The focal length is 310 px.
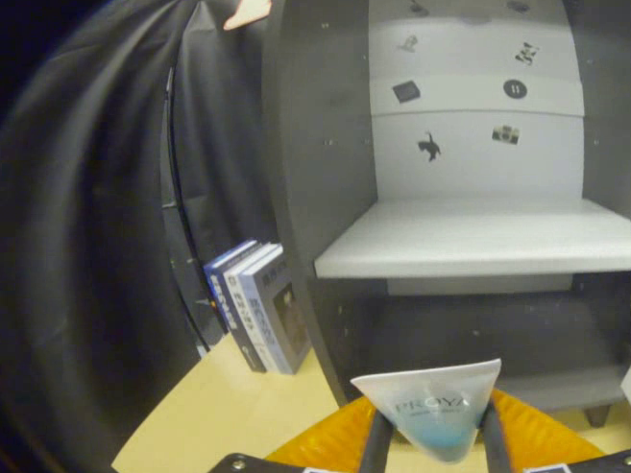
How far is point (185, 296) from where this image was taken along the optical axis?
81.4cm

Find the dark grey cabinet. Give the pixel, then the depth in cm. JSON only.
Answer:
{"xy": [315, 154], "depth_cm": 27.6}

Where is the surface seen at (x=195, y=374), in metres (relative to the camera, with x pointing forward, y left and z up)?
(0.600, 0.295, -0.317)

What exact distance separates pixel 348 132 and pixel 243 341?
0.427 meters

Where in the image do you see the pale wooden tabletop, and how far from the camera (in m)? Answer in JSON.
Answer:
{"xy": [219, 413], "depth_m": 0.464}

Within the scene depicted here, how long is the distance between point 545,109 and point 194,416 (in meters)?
0.847

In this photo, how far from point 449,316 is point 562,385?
210 millimetres

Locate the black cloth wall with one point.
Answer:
(94, 202)

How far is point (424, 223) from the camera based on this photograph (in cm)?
32.5

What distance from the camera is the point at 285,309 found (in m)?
0.539

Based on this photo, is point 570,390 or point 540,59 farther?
point 540,59

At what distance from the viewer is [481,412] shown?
9.6cm

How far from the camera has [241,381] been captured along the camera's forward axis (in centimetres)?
54.6

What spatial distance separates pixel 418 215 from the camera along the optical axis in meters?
0.366

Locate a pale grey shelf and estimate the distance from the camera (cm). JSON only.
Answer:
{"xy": [493, 241], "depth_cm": 23.6}

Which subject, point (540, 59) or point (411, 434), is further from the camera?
point (540, 59)

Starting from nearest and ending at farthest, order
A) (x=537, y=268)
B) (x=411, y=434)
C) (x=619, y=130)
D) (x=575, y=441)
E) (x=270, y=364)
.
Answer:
(x=575, y=441) → (x=411, y=434) → (x=537, y=268) → (x=619, y=130) → (x=270, y=364)

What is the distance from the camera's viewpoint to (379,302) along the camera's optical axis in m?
0.460

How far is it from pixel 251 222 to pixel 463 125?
524 mm

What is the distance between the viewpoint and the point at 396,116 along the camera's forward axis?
0.461 meters

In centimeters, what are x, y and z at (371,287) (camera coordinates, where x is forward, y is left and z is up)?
(42.0, -7.5, -7.9)
